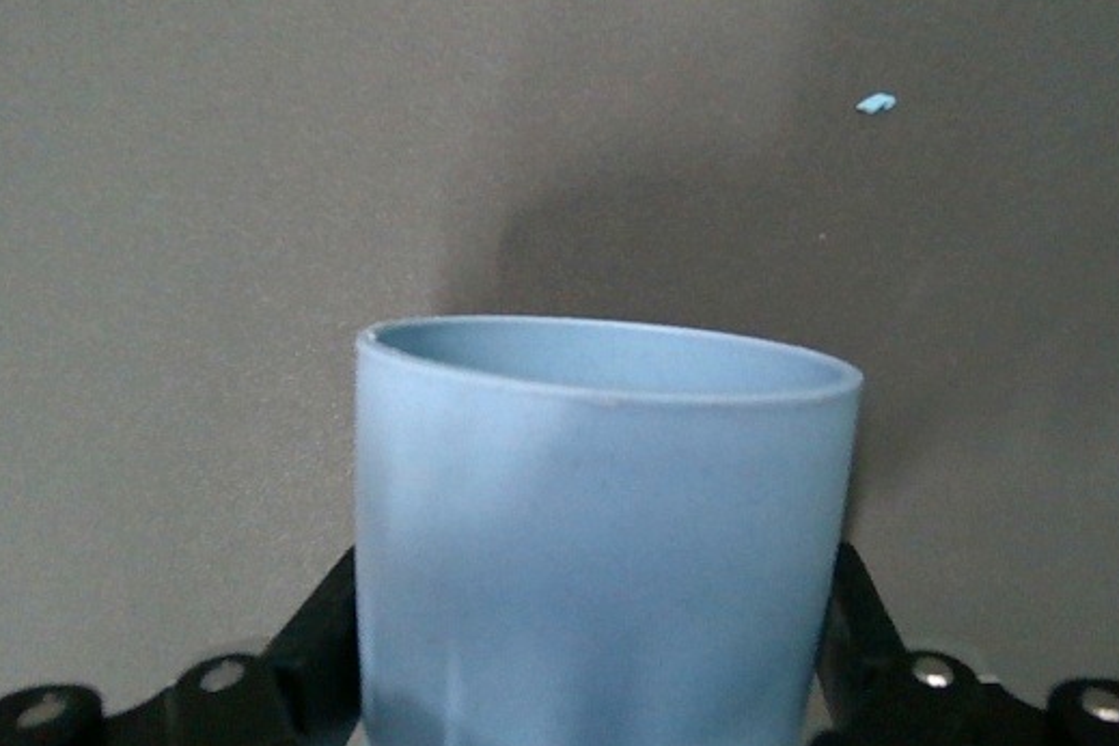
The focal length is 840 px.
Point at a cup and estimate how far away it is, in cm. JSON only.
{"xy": [602, 503], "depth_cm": 10.4}
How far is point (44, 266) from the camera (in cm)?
17.5
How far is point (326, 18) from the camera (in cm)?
16.6
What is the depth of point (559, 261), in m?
0.175
